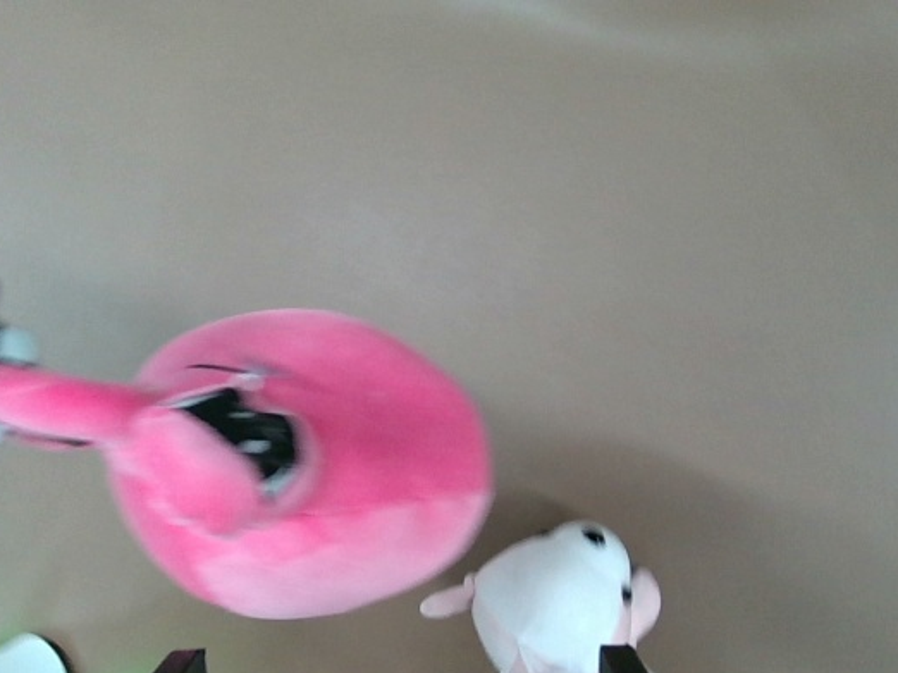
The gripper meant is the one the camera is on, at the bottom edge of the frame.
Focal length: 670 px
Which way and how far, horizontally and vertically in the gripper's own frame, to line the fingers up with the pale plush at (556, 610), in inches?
Right by 3.0 inches; down by 3.2 inches
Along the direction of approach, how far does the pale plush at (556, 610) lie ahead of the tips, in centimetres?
Around 22.3 centimetres
